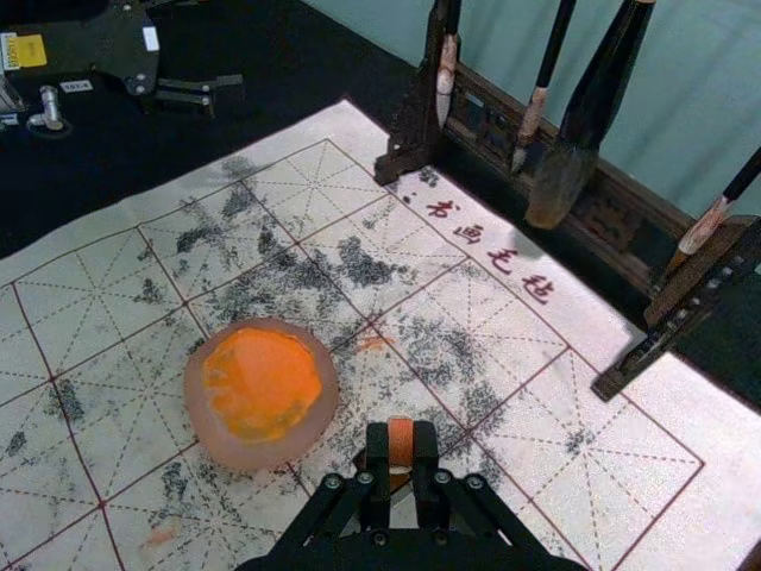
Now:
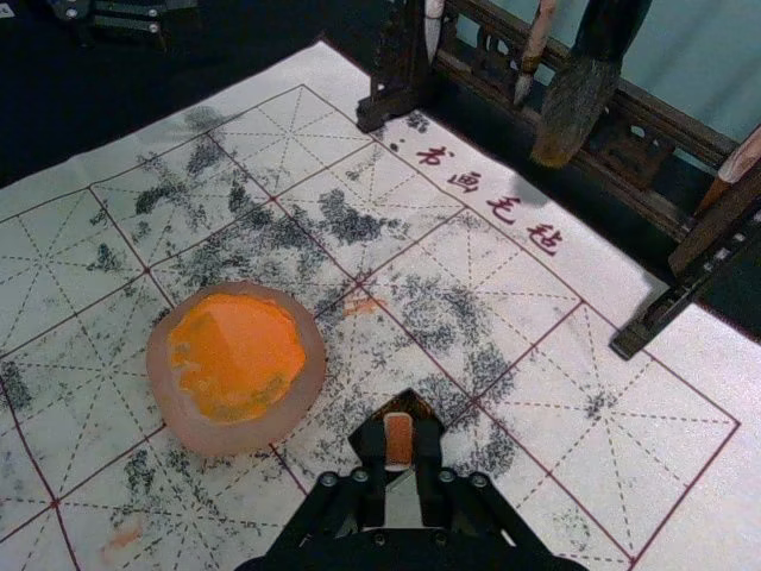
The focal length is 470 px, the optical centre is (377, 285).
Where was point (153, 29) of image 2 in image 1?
[205, 102]
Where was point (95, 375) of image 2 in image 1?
[138, 394]
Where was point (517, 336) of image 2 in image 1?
[509, 376]
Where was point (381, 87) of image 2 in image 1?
[396, 147]
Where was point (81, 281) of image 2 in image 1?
[128, 310]
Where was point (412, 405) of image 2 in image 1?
hidden
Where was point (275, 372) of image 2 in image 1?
[294, 400]
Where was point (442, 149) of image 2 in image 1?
[450, 203]
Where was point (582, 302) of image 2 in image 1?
[568, 348]
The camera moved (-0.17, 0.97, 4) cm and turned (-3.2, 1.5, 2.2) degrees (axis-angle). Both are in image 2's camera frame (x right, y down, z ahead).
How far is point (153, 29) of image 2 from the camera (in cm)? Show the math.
Same point in image 1: (205, 102)
Lens distortion: small
With the camera's turn undone = (205, 102) rotated by (3.2, -1.5, -2.2) degrees = (179, 76)
Parallax in y = 76 − 29 = 47 px
Pixels from centre = 76 − 285 = -209 px
Depth = (focal length × move down − pixels from centre × move ahead) / parallax = (470 × 0.97 − (-209) × 4) / 47 = (455.9 − (-836)) / 47 = 1291.9 / 47 = 27.5 cm
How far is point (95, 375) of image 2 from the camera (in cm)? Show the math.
Same point in image 1: (138, 394)
Lens distortion: small
With the camera's turn undone = (138, 394) rotated by (3.2, -1.5, -2.2) degrees = (129, 377)
Parallax in x = 129 − 95 = 34 px
Pixels from centre = 129 − 377 = -248 px
Depth = (focal length × move right − pixels from centre × move ahead) / parallax = (470 × (-0.17) − (-248) × 4) / 34 = (-79.9 − (-992)) / 34 = 912.1 / 34 = 26.8 cm
